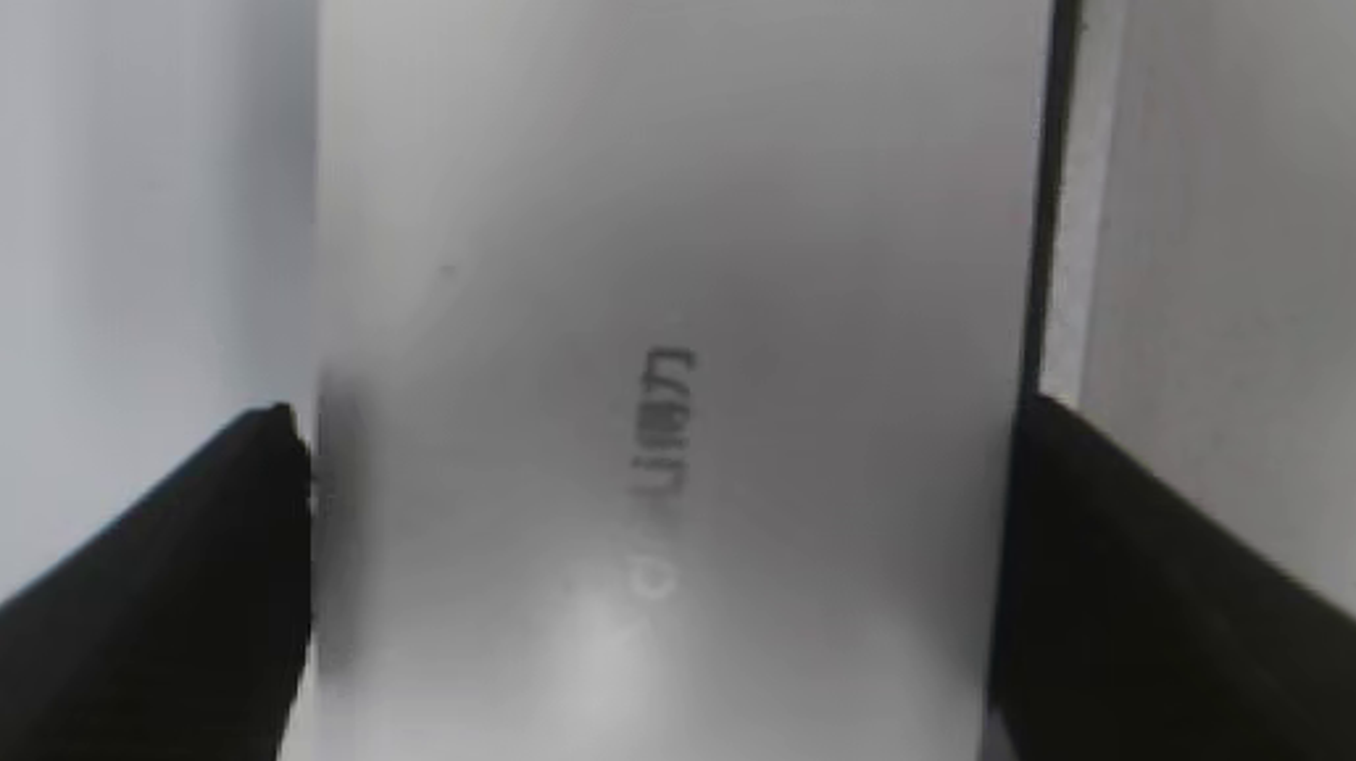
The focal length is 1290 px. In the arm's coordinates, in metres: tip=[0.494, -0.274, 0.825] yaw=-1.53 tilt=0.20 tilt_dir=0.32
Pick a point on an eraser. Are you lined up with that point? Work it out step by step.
Eraser: pixel (675, 109)
Spot straight below the gripper: (641, 488)
Gap right in the image ≈ 0.004 m
Gap up in the image ≈ 0.037 m
Image right, in the arm's axes = (cos(yaw), sin(yaw)) = (cos(-1.53), sin(-1.53)) = (0.041, -0.999)
Image up, in the arm's axes = (-sin(yaw), cos(yaw)) = (0.999, 0.041)
Move = gap right * image right + gap up * image up = 0.004 * (0.041, -0.999) + 0.037 * (0.999, 0.041) = (0.037, -0.002) m
Target = tip + move = (0.494, -0.274) + (0.037, -0.002) = (0.531, -0.276) m
Length of the move = sqrt(0.037^2 + (-0.002)^2) = 0.037 m
Lined up (within 0.02 m)? 0.037 >= 0.02, so no
